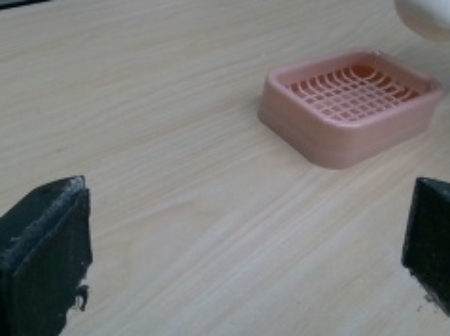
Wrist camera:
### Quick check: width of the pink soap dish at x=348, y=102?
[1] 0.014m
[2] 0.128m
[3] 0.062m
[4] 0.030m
2

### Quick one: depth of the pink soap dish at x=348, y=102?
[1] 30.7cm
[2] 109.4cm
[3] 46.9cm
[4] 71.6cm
1

